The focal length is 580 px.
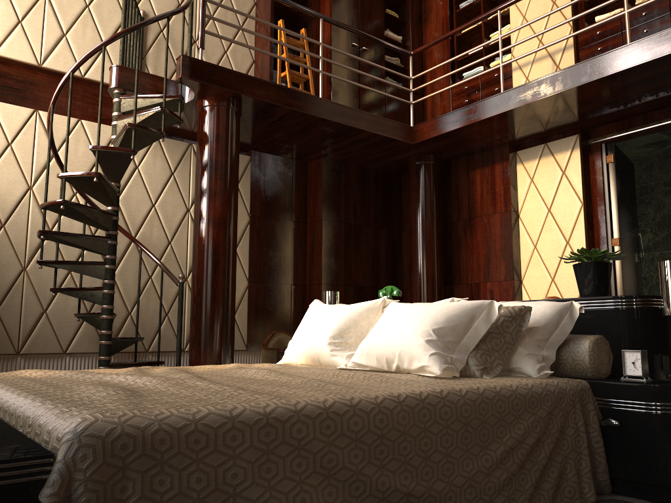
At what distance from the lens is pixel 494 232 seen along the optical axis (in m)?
5.19

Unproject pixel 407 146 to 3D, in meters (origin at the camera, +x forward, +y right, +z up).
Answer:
(5.25, 0.65, 0.95)

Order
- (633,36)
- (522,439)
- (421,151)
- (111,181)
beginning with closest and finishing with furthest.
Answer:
(522,439) → (111,181) → (633,36) → (421,151)

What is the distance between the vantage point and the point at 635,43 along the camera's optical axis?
3695 millimetres

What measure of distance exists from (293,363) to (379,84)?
4063 millimetres

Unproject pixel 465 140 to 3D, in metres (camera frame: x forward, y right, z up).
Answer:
(5.09, 1.14, 0.97)

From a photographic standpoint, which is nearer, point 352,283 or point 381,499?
point 381,499

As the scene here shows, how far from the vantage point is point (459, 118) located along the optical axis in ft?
15.7

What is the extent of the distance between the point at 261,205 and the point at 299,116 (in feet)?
3.63

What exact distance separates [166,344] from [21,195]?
1540 millimetres

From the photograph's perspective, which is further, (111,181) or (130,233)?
(130,233)

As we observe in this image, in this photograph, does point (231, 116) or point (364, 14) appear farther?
point (364, 14)

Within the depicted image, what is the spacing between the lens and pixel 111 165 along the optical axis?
377 cm

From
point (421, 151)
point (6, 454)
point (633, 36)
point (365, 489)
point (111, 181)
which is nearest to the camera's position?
point (6, 454)

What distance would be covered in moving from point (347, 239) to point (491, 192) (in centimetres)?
141

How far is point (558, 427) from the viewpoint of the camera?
5.67 ft

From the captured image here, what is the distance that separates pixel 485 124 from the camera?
15.4ft

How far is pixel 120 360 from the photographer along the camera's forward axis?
4438 millimetres

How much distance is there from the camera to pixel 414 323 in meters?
1.95

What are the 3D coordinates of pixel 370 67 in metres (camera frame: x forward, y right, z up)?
(5.83, 0.35, 1.85)

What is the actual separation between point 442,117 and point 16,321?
11.9ft

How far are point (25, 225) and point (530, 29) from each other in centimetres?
447

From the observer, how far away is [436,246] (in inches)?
212
